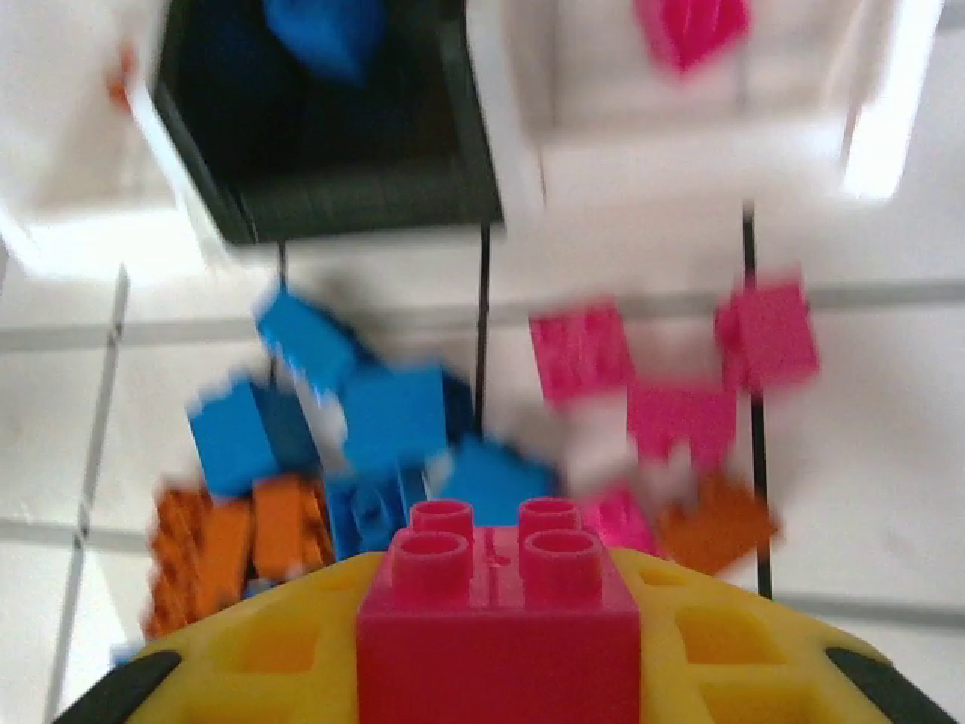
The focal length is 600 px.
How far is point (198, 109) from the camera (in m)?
0.221
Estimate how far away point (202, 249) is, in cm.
25.1
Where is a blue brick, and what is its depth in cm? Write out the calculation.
Location: (321, 30)
Edge pixels: (282, 42), (379, 42)
Size in pixels = 379 - 282 = 97 px
Physical size ≈ 4.2 cm
Distance = focal length × physical size / size in pixels = 600 × 4.2 / 97 = 26.0 cm
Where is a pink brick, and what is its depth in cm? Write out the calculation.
Location: (498, 649)
Edge pixels: (359, 611), (637, 611)
Size in pixels = 637 - 359 = 278 px
Physical size ≈ 3.0 cm
Distance = focal length × physical size / size in pixels = 600 × 3.0 / 278 = 6.5 cm
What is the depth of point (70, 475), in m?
0.295
